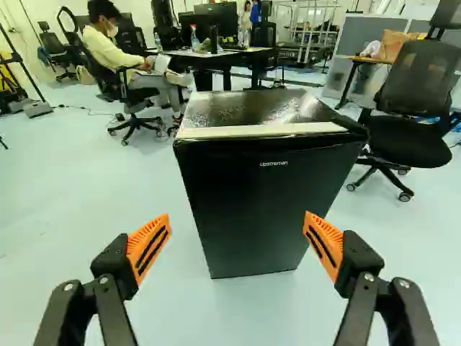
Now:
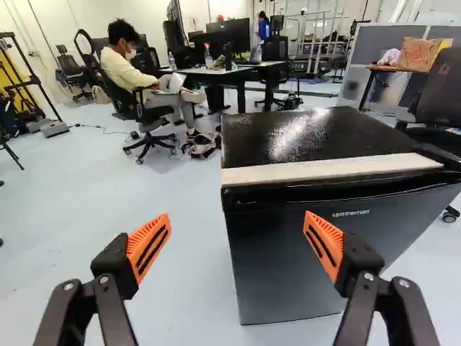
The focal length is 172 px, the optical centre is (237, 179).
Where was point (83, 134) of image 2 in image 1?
[67, 115]
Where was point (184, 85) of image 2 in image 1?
[168, 67]
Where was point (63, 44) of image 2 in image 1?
[45, 20]
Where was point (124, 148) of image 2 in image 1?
[108, 130]
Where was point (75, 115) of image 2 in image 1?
[59, 96]
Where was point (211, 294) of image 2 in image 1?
[188, 256]
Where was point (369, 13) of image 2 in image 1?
[362, 3]
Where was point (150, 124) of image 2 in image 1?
[135, 105]
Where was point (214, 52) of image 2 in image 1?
[200, 34]
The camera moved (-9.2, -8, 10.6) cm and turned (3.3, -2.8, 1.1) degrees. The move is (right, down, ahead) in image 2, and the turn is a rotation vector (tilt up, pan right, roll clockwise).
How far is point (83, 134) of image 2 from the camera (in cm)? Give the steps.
In image 1: (67, 115)
Lens distortion: small
Without the rotation = (67, 115) rotated by (-3.3, 2.8, -1.1) degrees = (85, 132)
Parallax in x = 85 - 83 = 2 px, too small to triangulate
Depth by eye: about 276.4 cm
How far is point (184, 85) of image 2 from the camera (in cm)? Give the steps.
In image 1: (168, 67)
Lens distortion: small
Without the rotation = (168, 67) rotated by (-3.3, 2.8, -1.1) degrees = (178, 84)
Parallax in x = 178 - 184 = -6 px, too small to triangulate
Depth by eye: about 179.0 cm
